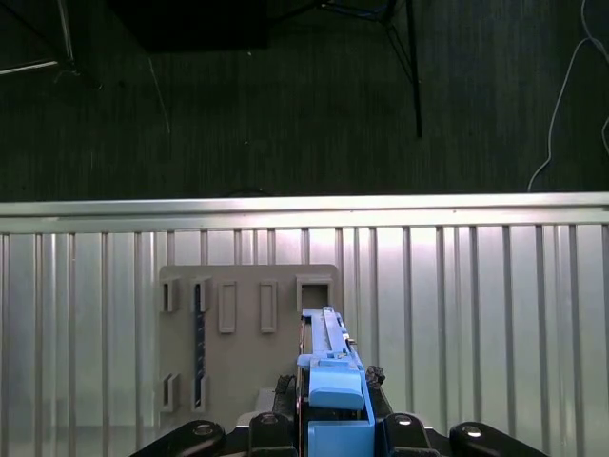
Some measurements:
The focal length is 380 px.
Q: What distance is the grey fixture plate at <246, 332> from the camera at in metres? No need to be exact. Reply in plain English.
A: It's 0.4 metres away.
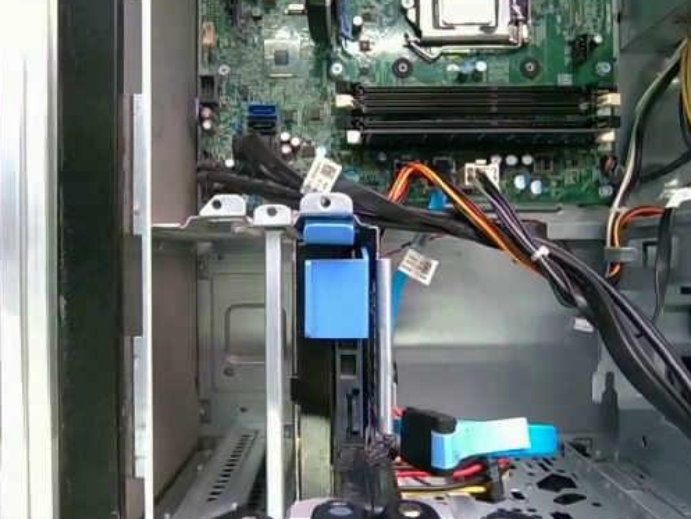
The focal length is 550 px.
Q: What distance is the disk at <339, 298> from the camera at in metres? No need to be exact. Reply in plain English.
A: It's 0.2 metres away.
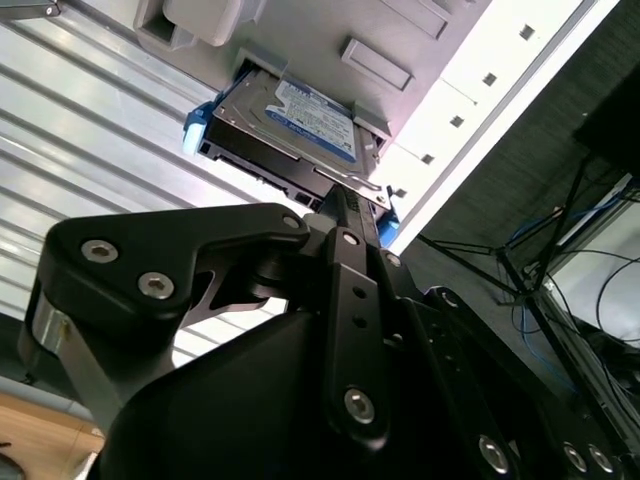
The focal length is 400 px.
Q: What distance is the disk at <301, 124> from the camera at in metres? No need to be exact. Reply in plain English.
A: It's 0.2 metres away.
